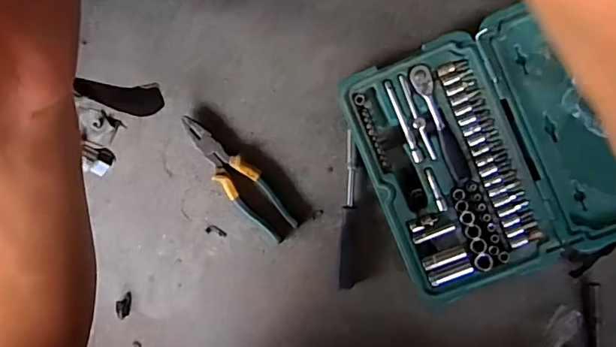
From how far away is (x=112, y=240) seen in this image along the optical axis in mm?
669

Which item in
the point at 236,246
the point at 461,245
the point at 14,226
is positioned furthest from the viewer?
the point at 236,246

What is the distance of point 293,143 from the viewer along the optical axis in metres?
0.641

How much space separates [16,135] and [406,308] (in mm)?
566

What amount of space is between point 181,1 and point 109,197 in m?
0.274

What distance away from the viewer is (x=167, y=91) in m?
0.654

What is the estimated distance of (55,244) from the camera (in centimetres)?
17.6

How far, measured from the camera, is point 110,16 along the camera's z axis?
0.670m

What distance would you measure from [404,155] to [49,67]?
508 millimetres

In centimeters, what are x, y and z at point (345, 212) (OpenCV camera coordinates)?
(4.6, 4.8, 62.3)

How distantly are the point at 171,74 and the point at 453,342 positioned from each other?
491 millimetres

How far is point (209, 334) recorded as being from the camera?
25.98 inches

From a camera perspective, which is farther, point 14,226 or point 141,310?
point 141,310

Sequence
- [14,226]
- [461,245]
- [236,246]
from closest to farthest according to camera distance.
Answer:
[14,226] < [461,245] < [236,246]

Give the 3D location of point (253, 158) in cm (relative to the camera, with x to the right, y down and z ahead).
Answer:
(-6.9, -2.0, 64.0)

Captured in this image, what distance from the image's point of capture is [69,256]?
19.1 centimetres

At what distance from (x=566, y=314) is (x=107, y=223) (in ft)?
1.922

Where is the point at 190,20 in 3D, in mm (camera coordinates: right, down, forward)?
(-154, -200, 659)

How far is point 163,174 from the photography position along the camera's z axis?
2.157ft

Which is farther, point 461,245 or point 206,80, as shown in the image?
point 206,80

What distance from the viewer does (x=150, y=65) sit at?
0.661 m

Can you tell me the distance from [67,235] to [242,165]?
1.463 feet
